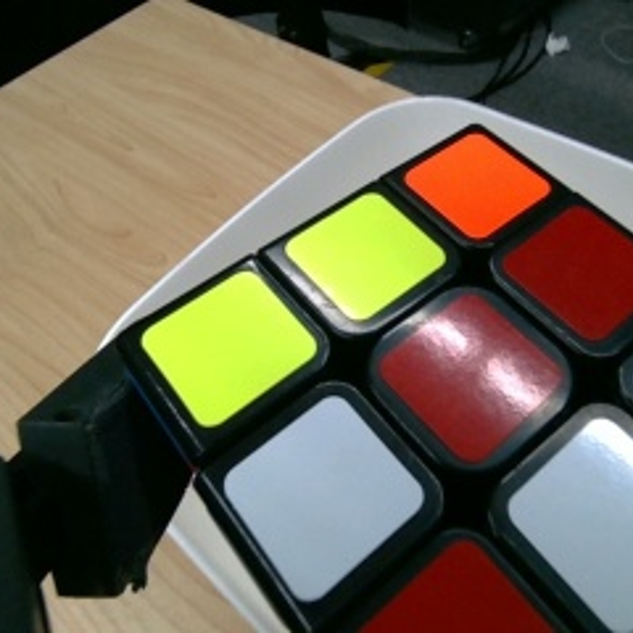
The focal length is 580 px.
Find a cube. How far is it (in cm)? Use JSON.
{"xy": [481, 396], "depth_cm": 6.8}
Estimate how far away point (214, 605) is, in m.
0.268
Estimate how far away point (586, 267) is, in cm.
7.7
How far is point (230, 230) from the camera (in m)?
0.200
